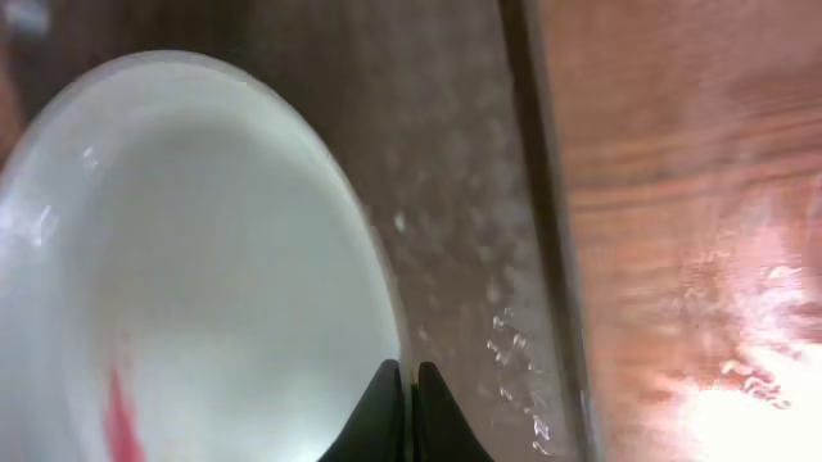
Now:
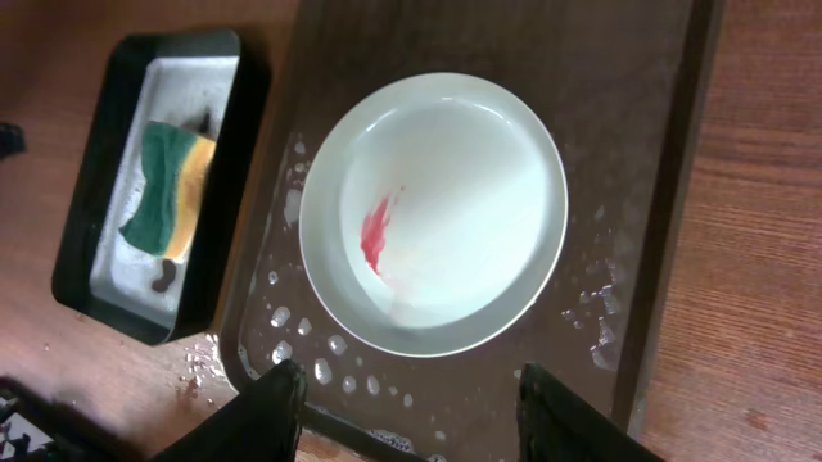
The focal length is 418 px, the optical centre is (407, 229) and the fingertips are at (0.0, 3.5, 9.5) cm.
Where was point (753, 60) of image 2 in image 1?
[596, 50]
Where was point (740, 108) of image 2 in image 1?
[602, 120]
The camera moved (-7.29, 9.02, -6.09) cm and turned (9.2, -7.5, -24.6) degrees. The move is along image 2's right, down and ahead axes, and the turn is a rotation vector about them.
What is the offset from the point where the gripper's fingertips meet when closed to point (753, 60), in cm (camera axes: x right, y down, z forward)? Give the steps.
Match in image 1: (596, 50)
Lens distortion: small
With the camera's turn undone = (596, 50) rotated by (-9.2, 7.5, 24.6) degrees = (703, 220)
Shift in y = 220 - 60 = 160 px
Pixels from centre = 220 - 229 = -9 px
Depth = (focal length * move down - pixels from centre * move ahead) / shift = (418 * 9.02 - (-9) * (-6.09)) / 160 = (3770.36 - 54.81) / 160 = 3715.55 / 160 = 23.2 cm
Right of the camera ~ 19.5 cm
Down from the camera ~ -9.5 cm
From the fingertips = (right, down, depth) - fingertips = (19.5, -9.5, 23.2) - (0.0, 3.5, 9.5) = (19.5, -13.0, 13.7) cm
Between the fingers? no
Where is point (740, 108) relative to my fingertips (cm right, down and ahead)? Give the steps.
Match in image 1: (602, 120)
Lens distortion: small
With the camera's turn undone = (602, 120) rotated by (-9.2, 7.5, 24.6) degrees = (685, 290)
Shift in y = 290 - 108 = 182 px
Pixels from centre = 290 - 229 = 61 px
Depth = (focal length * move down - pixels from centre * move ahead) / shift = (418 * 9.02 - 61 * (-6.09)) / 182 = (3770.36 - (-371.49)) / 182 = 4141.85 / 182 = 22.8 cm
Right of the camera ~ 18.4 cm
Down from the camera ~ -6.7 cm
From the fingertips = (right, down, depth) - fingertips = (18.4, -6.7, 22.8) - (0.0, 3.5, 9.5) = (18.4, -10.2, 13.3) cm
Between the fingers? no
